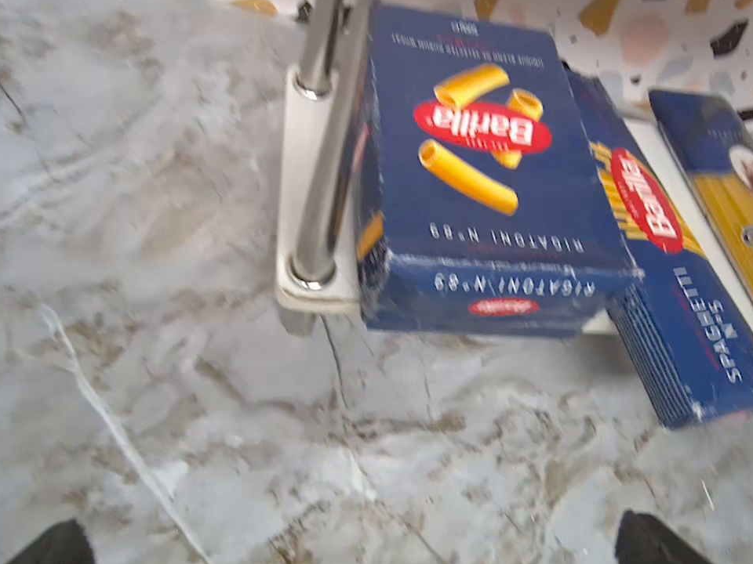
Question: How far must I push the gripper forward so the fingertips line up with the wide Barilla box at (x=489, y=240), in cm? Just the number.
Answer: 18.2

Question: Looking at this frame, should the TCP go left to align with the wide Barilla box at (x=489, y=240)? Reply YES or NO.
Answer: NO

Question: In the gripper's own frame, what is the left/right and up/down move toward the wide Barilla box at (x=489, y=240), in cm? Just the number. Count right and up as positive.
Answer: 6.8, -3.2

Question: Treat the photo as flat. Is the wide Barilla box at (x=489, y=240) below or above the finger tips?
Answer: above

